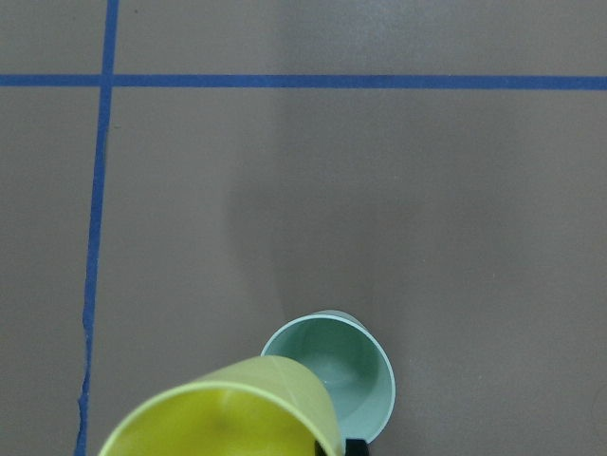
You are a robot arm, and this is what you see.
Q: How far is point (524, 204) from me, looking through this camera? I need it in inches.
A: 12.2 inches from the camera.
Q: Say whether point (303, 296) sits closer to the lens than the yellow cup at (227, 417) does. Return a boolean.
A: False
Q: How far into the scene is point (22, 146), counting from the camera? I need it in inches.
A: Maybe 14.0 inches.
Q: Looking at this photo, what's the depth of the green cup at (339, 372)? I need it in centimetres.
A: It's roughly 30.7 centimetres from the lens.
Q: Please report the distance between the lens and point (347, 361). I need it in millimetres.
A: I'd say 307 millimetres.
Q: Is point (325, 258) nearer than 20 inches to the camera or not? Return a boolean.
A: True
